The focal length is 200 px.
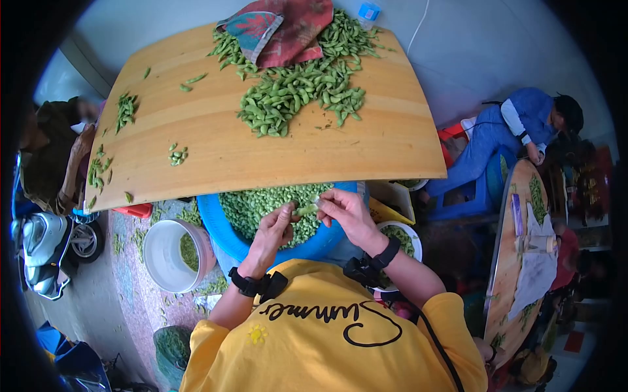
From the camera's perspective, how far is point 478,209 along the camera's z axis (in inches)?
33.75

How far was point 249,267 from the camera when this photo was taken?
1.015 feet

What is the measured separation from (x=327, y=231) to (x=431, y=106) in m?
1.125

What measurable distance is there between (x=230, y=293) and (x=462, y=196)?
1721 millimetres

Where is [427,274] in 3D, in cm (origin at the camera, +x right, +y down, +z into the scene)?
(18.9, 11.0, 29.8)

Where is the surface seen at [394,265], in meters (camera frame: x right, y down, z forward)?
(0.128, 0.091, 0.313)

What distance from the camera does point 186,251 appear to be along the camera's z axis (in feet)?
3.017

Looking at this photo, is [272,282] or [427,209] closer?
[272,282]

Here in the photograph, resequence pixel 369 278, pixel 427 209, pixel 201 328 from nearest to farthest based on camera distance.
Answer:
pixel 201 328 < pixel 369 278 < pixel 427 209

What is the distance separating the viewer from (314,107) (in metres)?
0.386

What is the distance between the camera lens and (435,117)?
1056 mm

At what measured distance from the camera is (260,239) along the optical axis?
0.320m

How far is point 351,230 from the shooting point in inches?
12.52

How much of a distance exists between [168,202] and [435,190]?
162.0cm

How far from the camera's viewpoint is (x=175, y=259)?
831mm

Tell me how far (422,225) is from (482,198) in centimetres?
47.3

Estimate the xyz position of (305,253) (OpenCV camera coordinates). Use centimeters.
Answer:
(-3.4, 10.8, 50.7)

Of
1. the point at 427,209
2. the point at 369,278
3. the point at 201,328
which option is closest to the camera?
the point at 201,328

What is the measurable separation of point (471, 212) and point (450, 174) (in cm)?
25.3

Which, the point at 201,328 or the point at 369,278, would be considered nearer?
the point at 201,328

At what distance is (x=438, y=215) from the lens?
1.173m

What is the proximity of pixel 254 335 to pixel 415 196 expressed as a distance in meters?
1.283
